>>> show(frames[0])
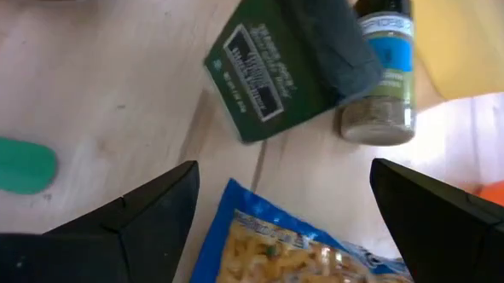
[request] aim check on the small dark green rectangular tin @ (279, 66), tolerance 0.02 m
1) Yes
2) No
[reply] 2
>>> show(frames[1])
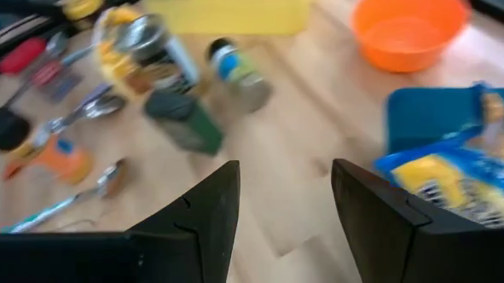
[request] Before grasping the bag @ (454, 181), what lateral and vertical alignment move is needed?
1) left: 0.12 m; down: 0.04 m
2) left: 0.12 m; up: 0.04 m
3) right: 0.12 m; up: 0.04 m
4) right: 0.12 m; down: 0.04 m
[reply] 4
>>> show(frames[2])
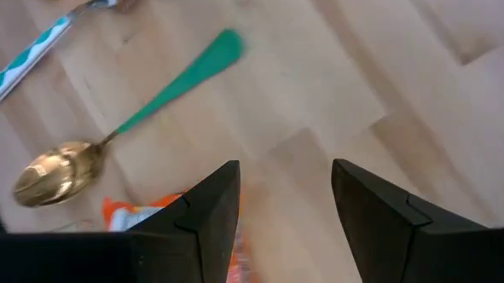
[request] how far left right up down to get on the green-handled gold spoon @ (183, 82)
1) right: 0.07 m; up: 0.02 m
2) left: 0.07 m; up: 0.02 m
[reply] 2
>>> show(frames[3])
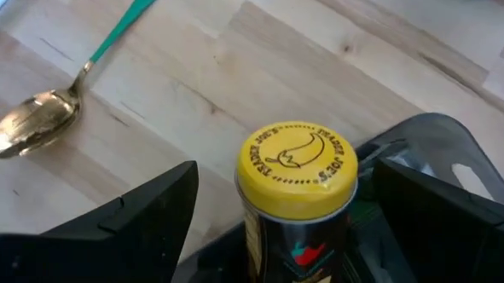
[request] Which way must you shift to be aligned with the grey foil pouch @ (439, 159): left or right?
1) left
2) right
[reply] 2
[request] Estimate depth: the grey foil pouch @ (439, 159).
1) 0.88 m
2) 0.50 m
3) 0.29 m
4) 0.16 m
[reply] 4
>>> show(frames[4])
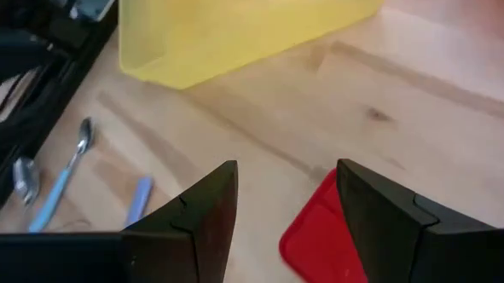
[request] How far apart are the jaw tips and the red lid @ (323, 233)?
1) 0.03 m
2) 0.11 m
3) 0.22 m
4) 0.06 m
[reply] 4
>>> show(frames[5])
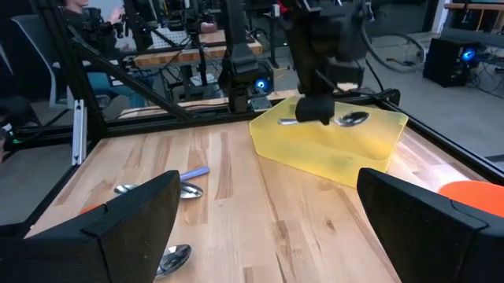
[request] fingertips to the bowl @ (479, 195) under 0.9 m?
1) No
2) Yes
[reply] 2
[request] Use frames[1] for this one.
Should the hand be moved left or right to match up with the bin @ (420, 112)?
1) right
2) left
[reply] 1
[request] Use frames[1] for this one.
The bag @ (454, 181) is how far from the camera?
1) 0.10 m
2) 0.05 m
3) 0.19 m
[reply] 3
